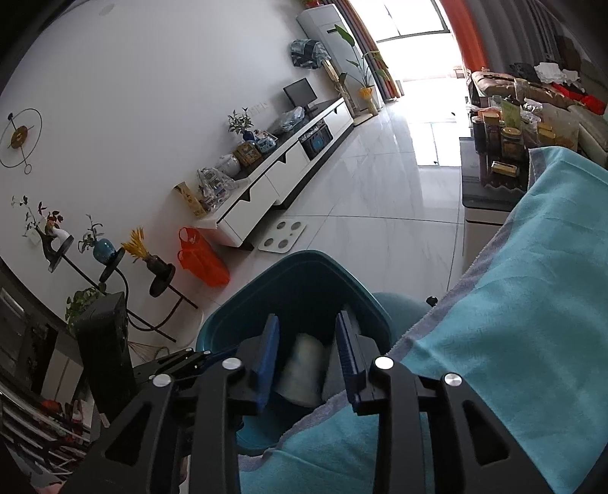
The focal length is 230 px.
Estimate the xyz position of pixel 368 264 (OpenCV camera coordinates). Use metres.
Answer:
(0.288, 0.004, 1.046)

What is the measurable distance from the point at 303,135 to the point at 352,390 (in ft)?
6.416

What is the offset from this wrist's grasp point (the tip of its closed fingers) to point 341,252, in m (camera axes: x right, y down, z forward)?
(0.181, -0.091, 1.042)

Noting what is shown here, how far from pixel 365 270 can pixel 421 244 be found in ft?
0.946

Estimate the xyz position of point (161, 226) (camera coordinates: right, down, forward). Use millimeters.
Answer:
(-971, -247, 1347)

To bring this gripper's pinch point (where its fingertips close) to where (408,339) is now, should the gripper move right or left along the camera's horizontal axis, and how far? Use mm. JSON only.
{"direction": "right", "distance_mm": 54}

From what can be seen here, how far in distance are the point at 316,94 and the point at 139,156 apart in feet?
6.823

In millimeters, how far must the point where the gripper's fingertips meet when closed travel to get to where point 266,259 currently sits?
1312

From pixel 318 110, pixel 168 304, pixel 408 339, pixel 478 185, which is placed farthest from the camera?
pixel 318 110

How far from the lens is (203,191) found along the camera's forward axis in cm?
145.0

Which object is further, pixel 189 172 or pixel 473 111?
pixel 189 172

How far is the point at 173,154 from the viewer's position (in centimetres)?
131.1

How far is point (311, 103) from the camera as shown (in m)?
2.124

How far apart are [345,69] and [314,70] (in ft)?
1.221

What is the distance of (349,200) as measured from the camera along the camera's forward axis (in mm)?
1429

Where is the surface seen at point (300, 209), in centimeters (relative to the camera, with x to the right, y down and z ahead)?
(-3.5, -37.4, 161.0)

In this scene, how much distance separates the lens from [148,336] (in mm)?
1268

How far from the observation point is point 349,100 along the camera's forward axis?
2285mm

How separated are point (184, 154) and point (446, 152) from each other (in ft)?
6.153

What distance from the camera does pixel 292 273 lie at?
0.283 meters

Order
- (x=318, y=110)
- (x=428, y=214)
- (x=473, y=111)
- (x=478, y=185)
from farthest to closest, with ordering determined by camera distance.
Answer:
(x=318, y=110)
(x=428, y=214)
(x=473, y=111)
(x=478, y=185)

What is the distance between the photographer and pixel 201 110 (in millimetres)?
1377

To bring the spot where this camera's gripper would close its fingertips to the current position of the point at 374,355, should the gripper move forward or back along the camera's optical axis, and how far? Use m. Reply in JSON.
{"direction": "back", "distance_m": 0.044}

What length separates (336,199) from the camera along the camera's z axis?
150.2 centimetres

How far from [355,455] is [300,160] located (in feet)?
6.126

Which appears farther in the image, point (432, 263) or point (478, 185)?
point (432, 263)

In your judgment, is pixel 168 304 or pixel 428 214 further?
pixel 168 304
